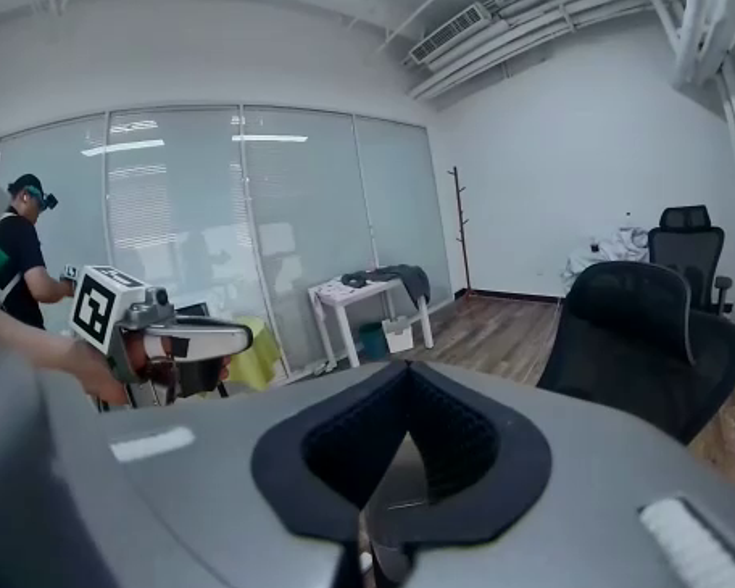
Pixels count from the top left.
Are the camera and point <423, 100> separated by more than 5 metres?

no

Please report the distance between the lens and point <191, 202>. Report lengths in m. Leave out the unit.

1.62

Which is farther from the spot the photo was taken from, point <200, 192> or point <432, 329>?

point <432, 329>

Point <232, 210> is less than 4 metres from camera, true?

yes

Quick one: depth of point <216, 136>? Report lengths in m. Leave out the unit.

1.59

In this image, is point <548, 142> over 0.77 metres away from the camera?

yes

Give an estimate of the distance between point <423, 100> and point <548, 142>. Report lengths in m. Leave out the unit.

1.76

Say how far point <232, 210> is from point <432, 329>. Report lengths in m. Leave out the unit.

2.20

